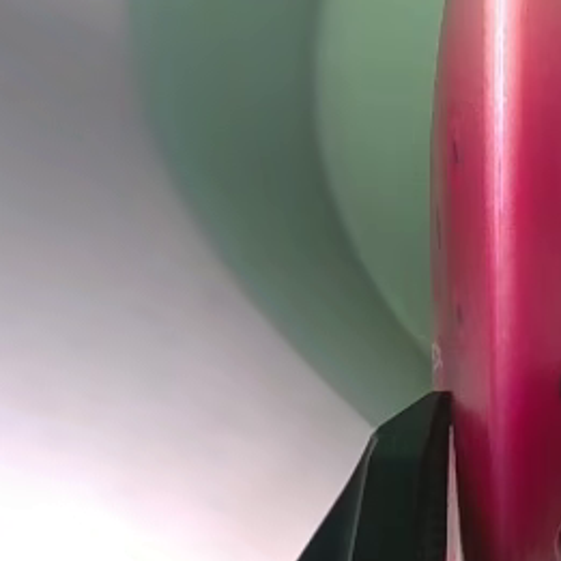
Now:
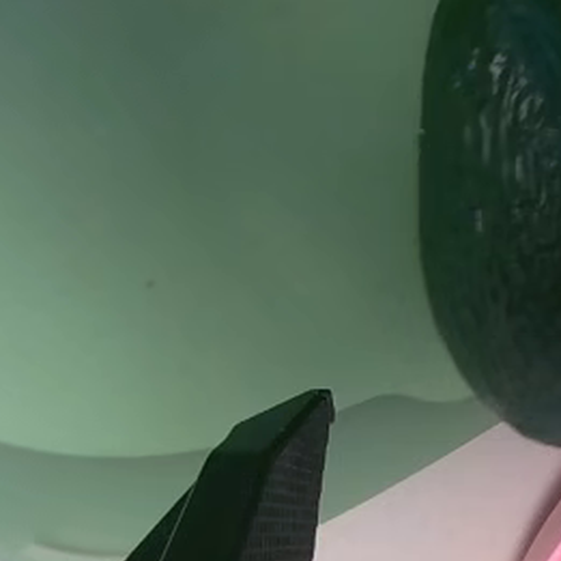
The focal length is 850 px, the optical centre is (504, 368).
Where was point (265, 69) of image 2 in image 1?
out of view
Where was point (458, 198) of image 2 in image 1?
out of view
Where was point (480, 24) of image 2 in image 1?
out of view
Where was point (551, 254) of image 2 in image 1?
out of view
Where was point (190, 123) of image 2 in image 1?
out of view
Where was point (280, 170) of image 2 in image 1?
out of view
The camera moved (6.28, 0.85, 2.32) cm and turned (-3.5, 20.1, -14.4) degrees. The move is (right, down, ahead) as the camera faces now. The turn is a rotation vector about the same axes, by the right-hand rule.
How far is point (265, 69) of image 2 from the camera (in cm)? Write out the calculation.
Match in image 1: out of view, so can't triangulate
Depth by eye ≈ 15.8 cm
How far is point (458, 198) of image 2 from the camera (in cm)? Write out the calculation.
Match in image 1: out of view, so can't triangulate
Depth by eye ≈ 14.1 cm
